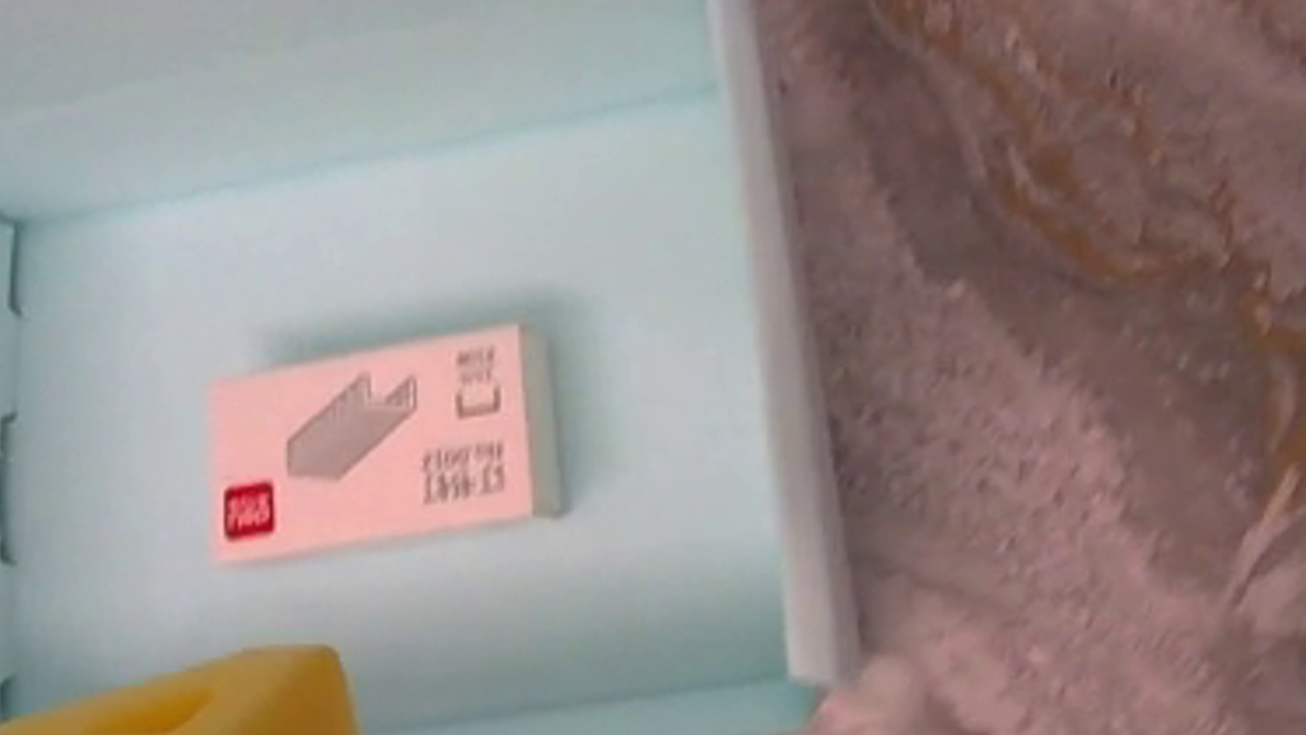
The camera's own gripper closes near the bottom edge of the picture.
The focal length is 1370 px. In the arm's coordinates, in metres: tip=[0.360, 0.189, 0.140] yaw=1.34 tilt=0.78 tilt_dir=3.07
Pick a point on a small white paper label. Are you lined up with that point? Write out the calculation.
Small white paper label: at (379, 446)
Going straight down, the gripper lands at: (962, 671)
Offset right in the image ≈ -0.088 m
Offset up in the image ≈ 0.035 m
Image right, in the arm's axes = (cos(yaw), sin(yaw)) = (cos(1.34), sin(1.34)) = (0.229, 0.973)
Image up, in the arm's axes = (-sin(yaw), cos(yaw)) = (-0.973, 0.229)
Move = offset right × image right + offset up × image up = -0.088 × (0.229, 0.973) + 0.035 × (-0.973, 0.229) = (-0.054, -0.078) m
Target = tip + move = (0.360, 0.189) + (-0.054, -0.078) = (0.306, 0.111) m
Length of the move = √((-0.054)² + (-0.078)²) = 0.095 m
Lined up (within 0.02 m)? 0.095 ≥ 0.02, so no
